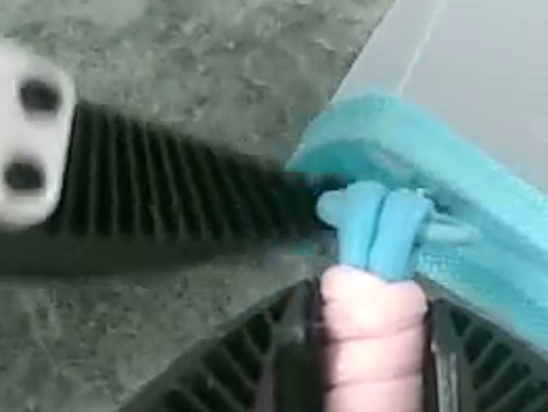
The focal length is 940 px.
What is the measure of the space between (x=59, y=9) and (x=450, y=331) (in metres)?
0.18

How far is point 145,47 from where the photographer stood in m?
0.27

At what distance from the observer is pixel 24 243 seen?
0.12m

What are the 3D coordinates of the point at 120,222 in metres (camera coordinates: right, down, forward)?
(-0.019, 0.002, 0.126)

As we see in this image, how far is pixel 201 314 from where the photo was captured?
253mm

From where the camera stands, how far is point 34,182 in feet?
0.38

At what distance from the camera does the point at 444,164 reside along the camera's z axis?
0.501 ft

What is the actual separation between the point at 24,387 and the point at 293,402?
148mm

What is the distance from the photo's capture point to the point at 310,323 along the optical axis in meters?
0.12

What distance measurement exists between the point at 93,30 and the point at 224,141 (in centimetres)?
4.6

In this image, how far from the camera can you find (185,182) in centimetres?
13.3

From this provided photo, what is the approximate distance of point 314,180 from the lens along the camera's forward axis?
6.31 inches

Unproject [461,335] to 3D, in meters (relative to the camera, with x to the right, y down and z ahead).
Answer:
(0.023, 0.016, 0.118)

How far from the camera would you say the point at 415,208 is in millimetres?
122

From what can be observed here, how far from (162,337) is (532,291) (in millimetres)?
114

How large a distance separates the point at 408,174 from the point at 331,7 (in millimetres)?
127

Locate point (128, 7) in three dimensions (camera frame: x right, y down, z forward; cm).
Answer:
(-3.9, -5.4, 26.7)

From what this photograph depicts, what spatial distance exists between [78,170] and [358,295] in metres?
0.04

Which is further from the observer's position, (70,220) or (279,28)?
(279,28)

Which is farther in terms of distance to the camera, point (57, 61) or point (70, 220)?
point (57, 61)
